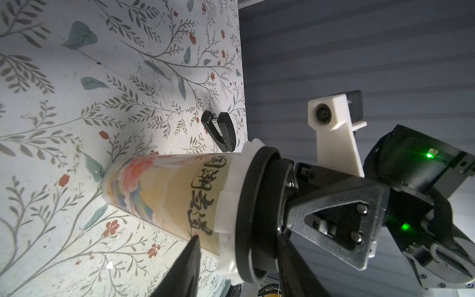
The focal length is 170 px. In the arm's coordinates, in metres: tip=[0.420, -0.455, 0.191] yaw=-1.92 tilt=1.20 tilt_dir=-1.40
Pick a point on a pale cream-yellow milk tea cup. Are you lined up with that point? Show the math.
Pale cream-yellow milk tea cup: pixel (164, 190)
Where the gripper would land if it went straight down: (237, 242)
Gap right in the image ~ 0.003 m
Gap up in the image ~ 0.022 m
Image right, in the arm's axes = (cos(yaw), sin(yaw)) = (cos(-1.92), sin(-1.92)) = (-0.342, -0.940)
Image up, in the arm's axes = (-sin(yaw), cos(yaw)) = (0.940, -0.342)
Move = gap right * image right + gap up * image up = 0.003 * (-0.342, -0.940) + 0.022 * (0.940, -0.342) = (0.020, -0.010) m
Target = tip + move = (0.420, -0.455) + (0.020, -0.010) = (0.440, -0.465) m
Length of the move = sqrt(0.020**2 + (-0.010)**2) = 0.022 m
Lined up (within 0.02 m)? 0.022 >= 0.02, so no
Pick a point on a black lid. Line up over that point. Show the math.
Black lid: pixel (257, 213)
Where the gripper would land if it went straight down: (237, 242)
Gap right in the image ~ 0.001 m
Gap up in the image ~ 0.017 m
Image right, in the arm's axes = (cos(yaw), sin(yaw)) = (cos(-1.92), sin(-1.92)) = (-0.342, -0.940)
Image up, in the arm's axes = (-sin(yaw), cos(yaw)) = (0.940, -0.342)
Move = gap right * image right + gap up * image up = 0.001 * (-0.342, -0.940) + 0.017 * (0.940, -0.342) = (0.016, -0.007) m
Target = tip + move = (0.420, -0.455) + (0.016, -0.007) = (0.436, -0.462) m
Length of the move = sqrt(0.016**2 + (-0.007)**2) = 0.017 m
Lined up before the move (within 0.02 m)? 0.017 < 0.02, so yes
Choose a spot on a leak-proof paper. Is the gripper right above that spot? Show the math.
Leak-proof paper: pixel (229, 206)
Where the gripper would land if it went straight down: (237, 242)
Gap right in the image ~ -0.004 m
Gap up in the image ~ 0.021 m
Image right, in the arm's axes = (cos(yaw), sin(yaw)) = (cos(-1.92), sin(-1.92)) = (-0.342, -0.940)
Image up, in the arm's axes = (-sin(yaw), cos(yaw)) = (0.940, -0.342)
Move = gap right * image right + gap up * image up = -0.004 * (-0.342, -0.940) + 0.021 * (0.940, -0.342) = (0.021, -0.003) m
Target = tip + move = (0.420, -0.455) + (0.021, -0.003) = (0.441, -0.458) m
Length of the move = sqrt(0.021**2 + (-0.003)**2) = 0.021 m
Lined up (within 0.02 m)? 0.021 >= 0.02, so no
